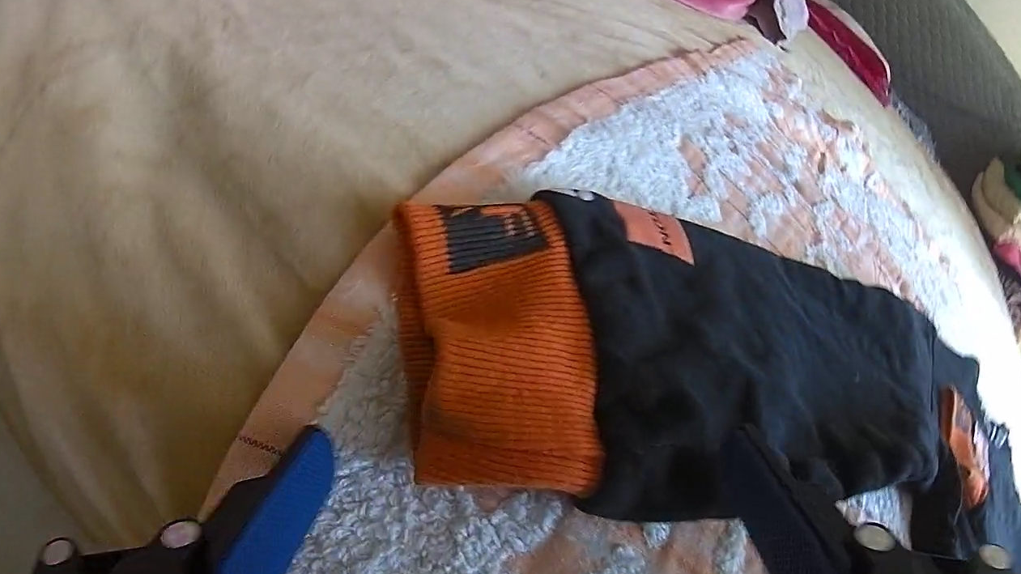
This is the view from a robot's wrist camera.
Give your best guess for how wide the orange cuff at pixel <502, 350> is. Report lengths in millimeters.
roughly 51 mm
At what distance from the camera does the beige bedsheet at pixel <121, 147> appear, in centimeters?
Somewhere near 11.5 cm.
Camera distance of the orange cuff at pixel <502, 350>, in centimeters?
It's about 11.9 cm away.
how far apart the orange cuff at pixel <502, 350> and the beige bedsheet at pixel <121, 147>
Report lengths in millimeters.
Estimated: 137 mm.
